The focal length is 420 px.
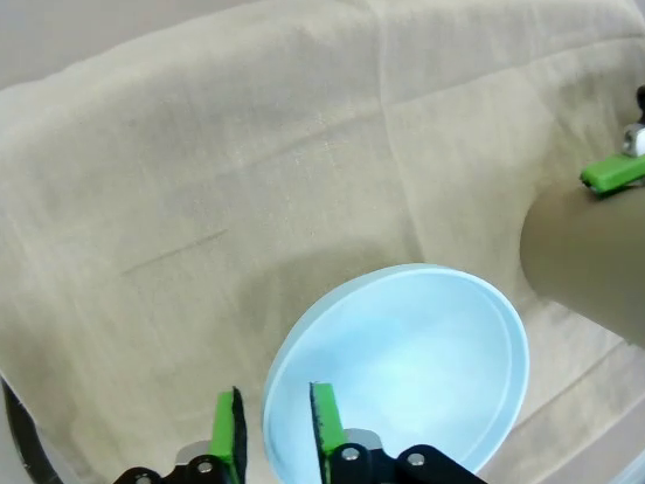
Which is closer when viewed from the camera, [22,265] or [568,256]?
[22,265]

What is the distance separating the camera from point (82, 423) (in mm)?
168

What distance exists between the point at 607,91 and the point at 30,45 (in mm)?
319

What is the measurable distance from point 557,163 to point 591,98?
5.4cm

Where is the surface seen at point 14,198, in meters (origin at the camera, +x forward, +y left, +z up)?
(0.142, 0.127, 0.020)

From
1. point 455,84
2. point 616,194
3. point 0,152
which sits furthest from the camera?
point 455,84

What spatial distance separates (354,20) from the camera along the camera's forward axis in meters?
0.155

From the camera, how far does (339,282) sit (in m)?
0.190

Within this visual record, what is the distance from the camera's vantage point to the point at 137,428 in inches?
6.92

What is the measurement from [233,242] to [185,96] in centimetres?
6.3

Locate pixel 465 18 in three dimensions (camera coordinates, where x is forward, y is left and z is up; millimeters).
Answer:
(168, -65, 103)

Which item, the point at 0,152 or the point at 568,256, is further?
the point at 568,256

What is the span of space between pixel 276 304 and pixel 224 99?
8.9cm

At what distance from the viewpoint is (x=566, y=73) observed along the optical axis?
207mm

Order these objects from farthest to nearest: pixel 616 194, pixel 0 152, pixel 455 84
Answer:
pixel 455 84
pixel 616 194
pixel 0 152

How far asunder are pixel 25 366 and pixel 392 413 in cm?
16.2

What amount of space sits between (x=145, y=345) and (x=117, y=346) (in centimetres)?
1.3

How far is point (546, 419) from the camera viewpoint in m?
0.248

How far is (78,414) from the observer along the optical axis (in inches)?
6.56

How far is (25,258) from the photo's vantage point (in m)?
0.152

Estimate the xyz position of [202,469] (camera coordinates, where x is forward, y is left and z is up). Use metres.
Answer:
(0.093, 0.030, -0.057)

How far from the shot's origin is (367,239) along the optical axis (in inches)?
7.53
